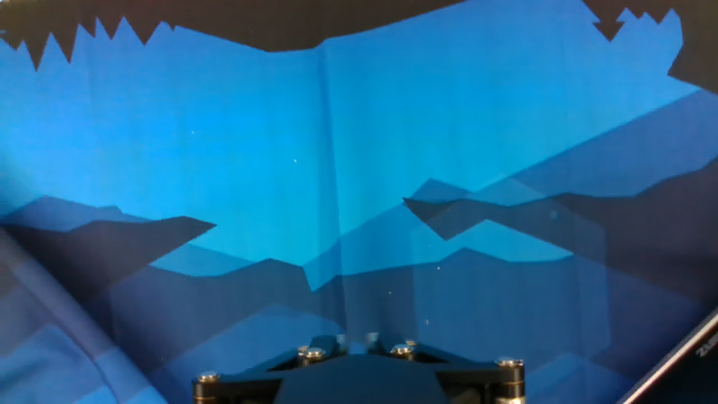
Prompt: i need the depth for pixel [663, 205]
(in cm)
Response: ~44.3 centimetres

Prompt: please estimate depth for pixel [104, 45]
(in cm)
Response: ~45.2 centimetres

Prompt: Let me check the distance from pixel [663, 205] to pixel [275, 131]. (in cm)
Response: ~34.6 centimetres

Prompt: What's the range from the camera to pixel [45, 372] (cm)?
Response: ~44.5 centimetres

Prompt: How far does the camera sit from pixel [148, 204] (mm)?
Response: ~450 millimetres

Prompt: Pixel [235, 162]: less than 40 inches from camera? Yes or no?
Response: yes

